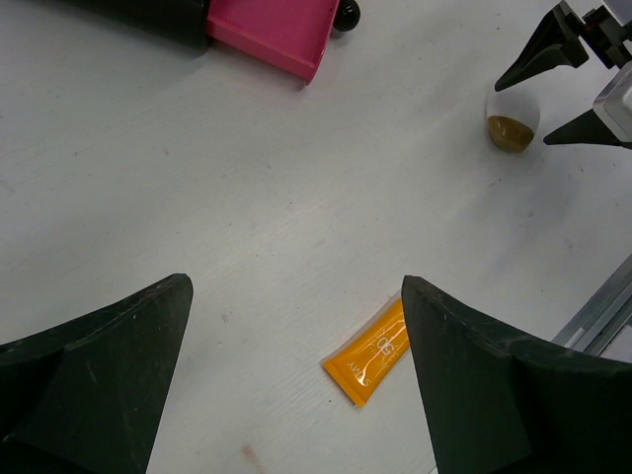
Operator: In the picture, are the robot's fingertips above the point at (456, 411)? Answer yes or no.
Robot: yes
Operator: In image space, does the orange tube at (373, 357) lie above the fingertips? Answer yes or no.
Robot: no
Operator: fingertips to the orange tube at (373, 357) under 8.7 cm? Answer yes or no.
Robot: no
